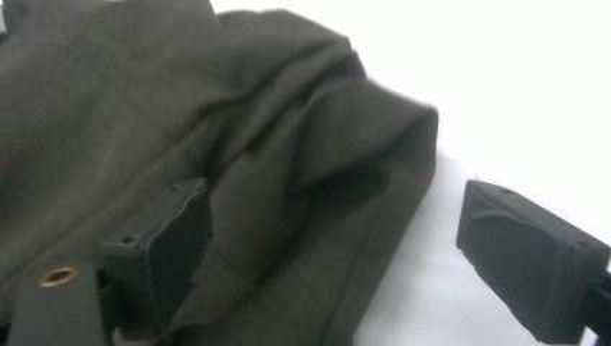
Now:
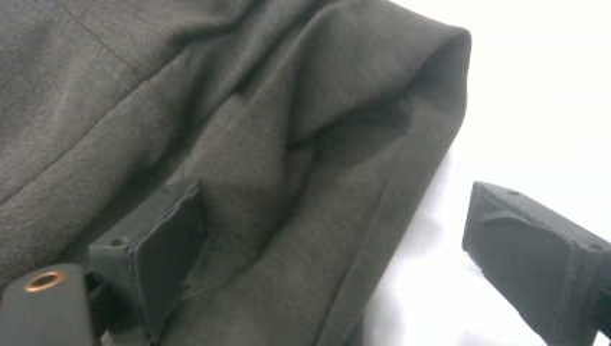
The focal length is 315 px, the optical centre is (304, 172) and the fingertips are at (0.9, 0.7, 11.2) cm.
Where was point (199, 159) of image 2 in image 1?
[215, 205]
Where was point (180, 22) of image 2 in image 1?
[205, 96]
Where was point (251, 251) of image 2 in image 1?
[250, 286]
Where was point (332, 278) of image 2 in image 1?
[326, 311]
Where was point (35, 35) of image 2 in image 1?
[86, 103]
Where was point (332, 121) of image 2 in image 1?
[326, 177]
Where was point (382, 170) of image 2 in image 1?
[367, 221]
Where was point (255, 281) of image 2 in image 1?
[260, 313]
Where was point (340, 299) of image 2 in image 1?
[333, 329]
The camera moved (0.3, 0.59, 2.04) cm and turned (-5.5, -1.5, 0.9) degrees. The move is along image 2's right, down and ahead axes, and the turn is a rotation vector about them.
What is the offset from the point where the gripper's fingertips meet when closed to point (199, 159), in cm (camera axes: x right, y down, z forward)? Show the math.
Same point in image 1: (215, 205)
Lens distortion: small
Corrected for the turn = (215, 205) rotated by (5.5, 1.5, -0.9) degrees = (225, 176)
Parallax in x = 225 - 199 = 26 px
Pixels from centre = 225 - 304 = -79 px
Depth = (focal length * move right - pixels from centre * move ahead) / parallax = (315 * 0.3 - (-79) * 2.04) / 26 = (94.5 - (-161.16)) / 26 = 255.66 / 26 = 9.8 cm
Right of the camera = (x - centre x) * depth / focal length = (199 - 304) * 9.8 / 315 = -3.3 cm
Down from the camera = (y - centre y) * depth / focal length = (159 - 172) * 9.8 / 315 = -0.4 cm
Offset = (right, down, depth) - fingertips = (-3.3, -0.4, 9.8) - (0.9, 0.7, 11.2) = (-4.2, -1.1, -1.4) cm
Is that point where the fingertips would close? maybe
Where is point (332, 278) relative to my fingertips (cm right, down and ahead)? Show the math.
Same point in image 1: (326, 311)
Lens distortion: small
Corrected for the turn = (326, 311) rotated by (5.5, 1.5, -0.9) degrees = (335, 276)
Parallax in x = 335 - 332 = 3 px, too small to triangulate
Depth by eye: about 10.0 cm
Right of the camera = (x - centre x) * depth / focal length = (332 - 304) * 10.0 / 315 = 0.9 cm
Down from the camera = (y - centre y) * depth / focal length = (278 - 172) * 10.0 / 315 = 3.4 cm
Offset = (right, down, depth) - fingertips = (0.9, 3.4, 10.0) - (0.9, 0.7, 11.2) = (0.0, 2.7, -1.2) cm
Is that point where the fingertips would close? no
